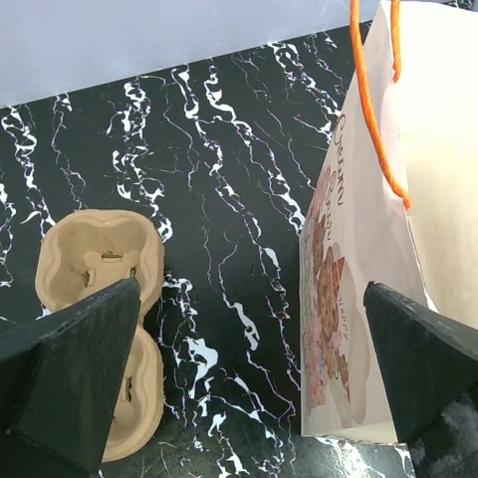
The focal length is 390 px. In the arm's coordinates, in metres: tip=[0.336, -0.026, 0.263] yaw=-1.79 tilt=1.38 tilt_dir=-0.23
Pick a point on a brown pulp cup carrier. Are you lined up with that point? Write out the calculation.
Brown pulp cup carrier: pixel (99, 259)
Where the gripper would land if lowered straight down: (246, 393)
Offset right in the picture ~ -0.153 m
Offset up in the picture ~ 0.122 m
Picture right, in the arm's axes = (cos(yaw), sin(yaw)) = (cos(-1.79), sin(-1.79)) = (-0.217, -0.976)
Picture up, in the arm's axes = (-sin(yaw), cos(yaw)) = (0.976, -0.217)
Move = offset right * picture right + offset up * picture up = -0.153 * (-0.217, -0.976) + 0.122 * (0.976, -0.217) = (0.152, 0.123) m
Goal = tip + move = (0.336, -0.026) + (0.152, 0.123) = (0.488, 0.097) m
Length of the move = sqrt(0.152**2 + 0.123**2) = 0.196 m
Lined up (within 0.02 m)? 0.196 >= 0.02, so no
